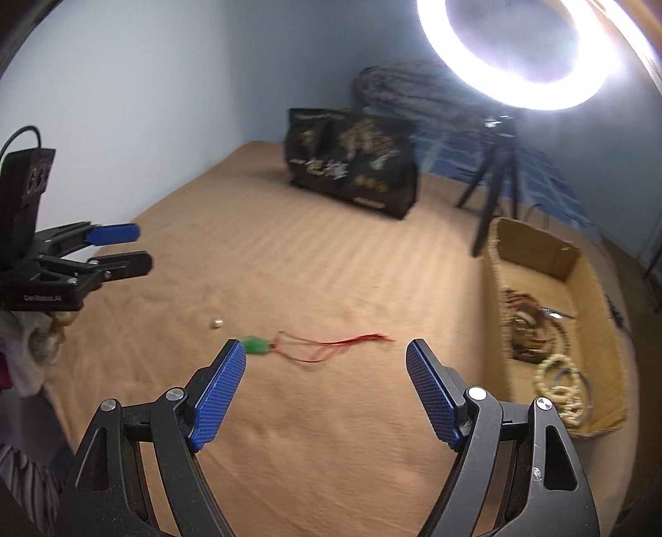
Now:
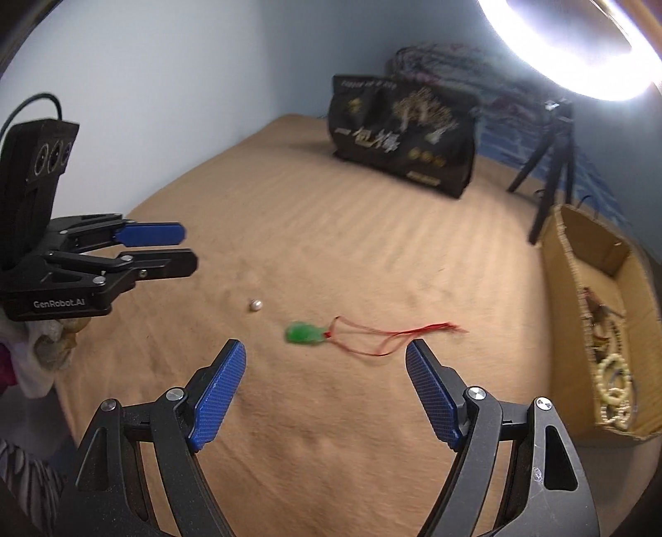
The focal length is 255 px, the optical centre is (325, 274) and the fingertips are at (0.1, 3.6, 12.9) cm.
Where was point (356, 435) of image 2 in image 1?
[297, 427]
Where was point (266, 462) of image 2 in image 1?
[226, 450]
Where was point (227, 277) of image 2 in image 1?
[194, 300]
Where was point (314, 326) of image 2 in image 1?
[262, 339]
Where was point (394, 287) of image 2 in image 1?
[332, 305]
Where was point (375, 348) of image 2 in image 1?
[311, 356]
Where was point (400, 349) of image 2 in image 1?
[332, 357]
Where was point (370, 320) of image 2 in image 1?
[308, 333]
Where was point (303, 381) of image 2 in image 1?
[254, 384]
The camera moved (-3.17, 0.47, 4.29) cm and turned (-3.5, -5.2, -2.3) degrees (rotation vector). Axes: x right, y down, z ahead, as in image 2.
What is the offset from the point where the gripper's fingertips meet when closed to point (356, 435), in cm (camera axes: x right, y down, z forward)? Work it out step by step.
Same point in image 1: (297, 427)
Lens distortion: too large to triangulate
Depth ≈ 14.4 cm
Right of the camera ≈ 2.0 cm
Down from the camera ≈ 10.7 cm
Offset = (right, down, depth) - fingertips = (2.0, 10.7, 14.4) - (0.1, 3.6, 12.9) = (1.9, 7.1, 1.5) cm
Would the fingertips close on that exact spot? no
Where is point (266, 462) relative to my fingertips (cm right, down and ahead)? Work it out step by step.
Same point in image 1: (226, 450)
Lens distortion: too large to triangulate
Depth ≈ 13.4 cm
Right of the camera ≈ -4.0 cm
Down from the camera ≈ 12.7 cm
Offset = (right, down, depth) - fingertips = (-4.0, 12.7, 13.4) - (0.1, 3.6, 12.9) = (-4.1, 9.1, 0.5) cm
Would the fingertips close on that exact spot? no
